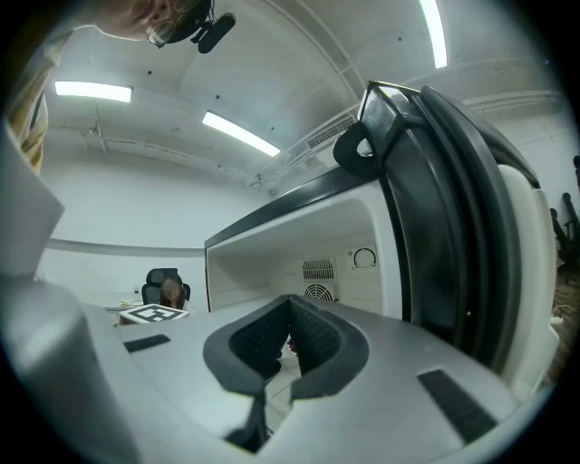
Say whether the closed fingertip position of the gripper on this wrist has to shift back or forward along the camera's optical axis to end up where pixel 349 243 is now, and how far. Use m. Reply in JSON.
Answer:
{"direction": "forward", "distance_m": 0.167}

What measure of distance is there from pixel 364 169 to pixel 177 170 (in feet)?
9.646

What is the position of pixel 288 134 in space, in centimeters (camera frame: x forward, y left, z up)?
(222.4, 4.4, 173.4)

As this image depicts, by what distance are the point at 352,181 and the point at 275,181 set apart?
10.975ft

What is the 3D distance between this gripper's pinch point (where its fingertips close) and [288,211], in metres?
0.071

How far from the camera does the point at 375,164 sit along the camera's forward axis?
7.0cm

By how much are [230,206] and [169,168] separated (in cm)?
135.3

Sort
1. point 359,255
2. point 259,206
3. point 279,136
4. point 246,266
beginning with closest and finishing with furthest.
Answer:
point 359,255 → point 246,266 → point 279,136 → point 259,206

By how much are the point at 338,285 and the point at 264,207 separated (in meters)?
0.241

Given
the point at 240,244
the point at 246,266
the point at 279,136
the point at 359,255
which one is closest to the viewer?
the point at 240,244

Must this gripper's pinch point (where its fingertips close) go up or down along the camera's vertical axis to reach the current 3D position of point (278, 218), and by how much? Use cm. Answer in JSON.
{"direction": "up", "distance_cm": 6.3}

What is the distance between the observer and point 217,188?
2.469 meters

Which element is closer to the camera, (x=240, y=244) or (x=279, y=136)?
(x=240, y=244)

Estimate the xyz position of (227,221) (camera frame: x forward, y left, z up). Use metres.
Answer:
(2.499, 1.220, 0.138)

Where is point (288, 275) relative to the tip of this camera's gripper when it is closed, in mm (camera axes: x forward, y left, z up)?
(276, 0, -81)

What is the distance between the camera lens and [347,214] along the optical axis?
0.373 feet

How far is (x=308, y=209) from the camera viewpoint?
0.110 m

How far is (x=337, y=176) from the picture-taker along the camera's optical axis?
0.303 ft

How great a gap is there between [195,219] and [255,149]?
168.4 centimetres

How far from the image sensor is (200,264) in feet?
6.412

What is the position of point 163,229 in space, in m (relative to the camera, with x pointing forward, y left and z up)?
(1.627, 1.932, -0.016)

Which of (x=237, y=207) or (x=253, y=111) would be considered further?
(x=237, y=207)

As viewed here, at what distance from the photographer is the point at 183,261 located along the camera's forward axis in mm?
1763

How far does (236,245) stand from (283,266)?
0.203 metres

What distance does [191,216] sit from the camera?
2000 millimetres

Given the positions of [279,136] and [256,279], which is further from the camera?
[279,136]

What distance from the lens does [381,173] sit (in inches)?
2.75
